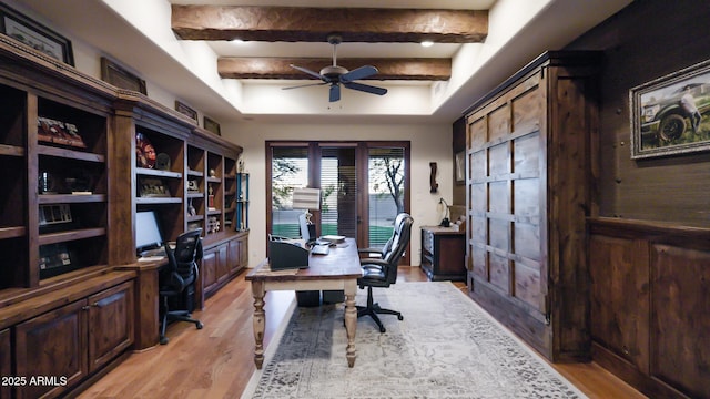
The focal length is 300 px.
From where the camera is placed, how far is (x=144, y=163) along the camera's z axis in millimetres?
3113

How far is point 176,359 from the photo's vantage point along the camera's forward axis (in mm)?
2473

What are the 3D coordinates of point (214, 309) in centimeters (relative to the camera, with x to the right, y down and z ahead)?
(-165, 130, 356)

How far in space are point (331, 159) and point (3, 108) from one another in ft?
13.9

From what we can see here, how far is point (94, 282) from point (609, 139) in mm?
4022

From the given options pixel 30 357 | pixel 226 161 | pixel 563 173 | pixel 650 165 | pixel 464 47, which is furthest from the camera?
pixel 226 161

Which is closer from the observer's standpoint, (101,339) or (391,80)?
(101,339)

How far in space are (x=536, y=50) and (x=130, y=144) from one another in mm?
3803

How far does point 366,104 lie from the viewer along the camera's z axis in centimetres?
499

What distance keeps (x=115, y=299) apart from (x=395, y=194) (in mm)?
4411

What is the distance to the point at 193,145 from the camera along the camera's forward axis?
3994 mm

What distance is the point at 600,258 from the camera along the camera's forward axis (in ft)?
7.64

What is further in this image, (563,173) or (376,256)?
(376,256)

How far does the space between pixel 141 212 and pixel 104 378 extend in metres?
1.68

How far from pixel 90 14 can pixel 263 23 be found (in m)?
1.28

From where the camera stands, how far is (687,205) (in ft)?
5.97

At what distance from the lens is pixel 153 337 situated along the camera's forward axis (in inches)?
105

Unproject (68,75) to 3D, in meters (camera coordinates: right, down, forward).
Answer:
(-1.91, -0.82, 2.02)

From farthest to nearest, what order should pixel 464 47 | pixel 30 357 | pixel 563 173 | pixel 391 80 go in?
pixel 391 80, pixel 464 47, pixel 563 173, pixel 30 357

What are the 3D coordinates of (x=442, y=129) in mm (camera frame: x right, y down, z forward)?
(1653, -1337, 5762)

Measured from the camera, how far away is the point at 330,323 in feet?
10.2

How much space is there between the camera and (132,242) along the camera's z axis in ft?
8.63

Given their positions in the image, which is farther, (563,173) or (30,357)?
(563,173)
